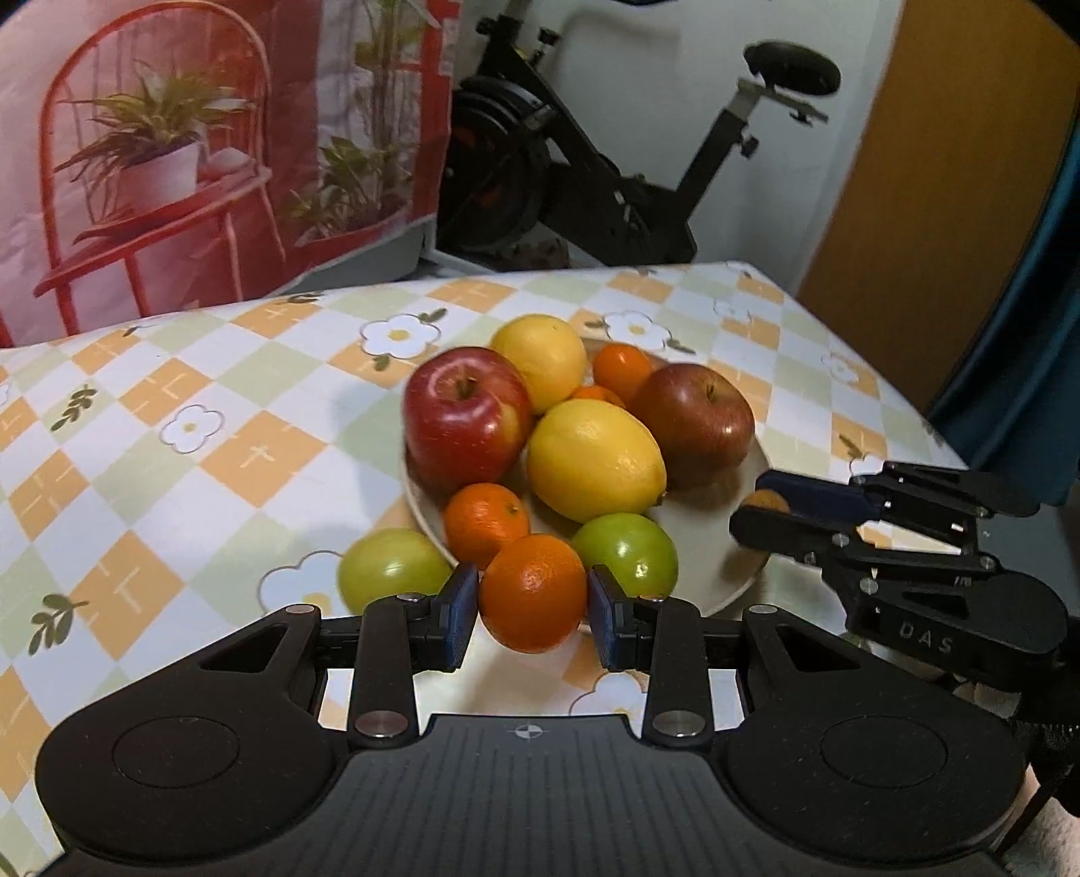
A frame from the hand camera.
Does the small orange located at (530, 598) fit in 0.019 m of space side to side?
no

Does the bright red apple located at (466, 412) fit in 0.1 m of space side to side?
yes

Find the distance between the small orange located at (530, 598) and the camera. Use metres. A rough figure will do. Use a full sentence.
The distance between the lens and the small orange located at (530, 598) is 0.14 m.

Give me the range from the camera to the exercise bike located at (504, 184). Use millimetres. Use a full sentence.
The estimated depth of the exercise bike located at (504, 184) from the camera is 1139 mm.

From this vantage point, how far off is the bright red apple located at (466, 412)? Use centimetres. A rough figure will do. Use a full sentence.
From the lens, the bright red apple located at (466, 412) is about 21 cm away.

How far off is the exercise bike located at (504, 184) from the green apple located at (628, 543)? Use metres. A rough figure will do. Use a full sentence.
A straight line from the green apple located at (628, 543) to the exercise bike located at (504, 184) would be 1.20 m long.

